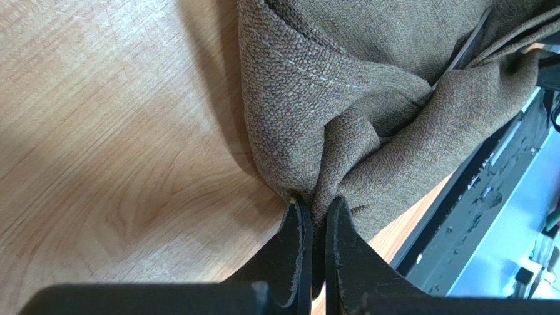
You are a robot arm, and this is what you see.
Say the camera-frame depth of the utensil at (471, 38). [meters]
0.188 m.
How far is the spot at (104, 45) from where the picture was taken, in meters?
0.091 m.
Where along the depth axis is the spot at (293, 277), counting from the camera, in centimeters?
7.8 cm.
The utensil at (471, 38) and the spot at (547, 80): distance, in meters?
0.084 m.
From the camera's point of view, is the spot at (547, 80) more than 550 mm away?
Nope.
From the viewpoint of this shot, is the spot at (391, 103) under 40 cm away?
Yep.
